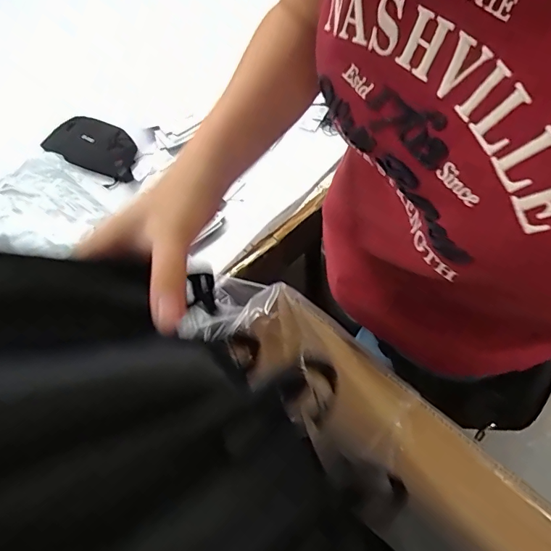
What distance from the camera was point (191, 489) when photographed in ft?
0.52

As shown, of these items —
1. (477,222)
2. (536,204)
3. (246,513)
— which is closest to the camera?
(246,513)

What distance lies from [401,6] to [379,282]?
21.9cm

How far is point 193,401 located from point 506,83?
0.20 metres

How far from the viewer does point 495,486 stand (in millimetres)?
519

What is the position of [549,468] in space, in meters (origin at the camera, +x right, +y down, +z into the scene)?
(0.735, 0.519, 1.128)

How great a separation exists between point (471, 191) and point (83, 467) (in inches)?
8.19

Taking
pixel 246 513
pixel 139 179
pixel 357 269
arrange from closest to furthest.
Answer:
pixel 246 513
pixel 357 269
pixel 139 179

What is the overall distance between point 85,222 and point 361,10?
1.592 feet

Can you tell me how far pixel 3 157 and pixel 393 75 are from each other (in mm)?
708

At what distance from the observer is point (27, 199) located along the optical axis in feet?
1.93

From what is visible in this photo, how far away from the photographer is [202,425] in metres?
0.17

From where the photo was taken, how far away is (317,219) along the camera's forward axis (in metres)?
0.70

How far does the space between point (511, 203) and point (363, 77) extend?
111mm

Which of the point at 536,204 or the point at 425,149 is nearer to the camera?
the point at 536,204

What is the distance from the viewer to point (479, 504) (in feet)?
1.69

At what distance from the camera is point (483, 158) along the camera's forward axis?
0.666 ft

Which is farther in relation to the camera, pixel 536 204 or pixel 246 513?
pixel 536 204

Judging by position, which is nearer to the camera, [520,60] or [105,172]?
[520,60]

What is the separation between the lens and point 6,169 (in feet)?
2.41

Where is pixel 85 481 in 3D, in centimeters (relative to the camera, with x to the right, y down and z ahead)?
(-6.3, 6.8, 14.0)

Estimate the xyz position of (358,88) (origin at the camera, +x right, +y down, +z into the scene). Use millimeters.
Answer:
(49, -110, 249)

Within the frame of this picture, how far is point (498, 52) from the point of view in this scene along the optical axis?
188 millimetres
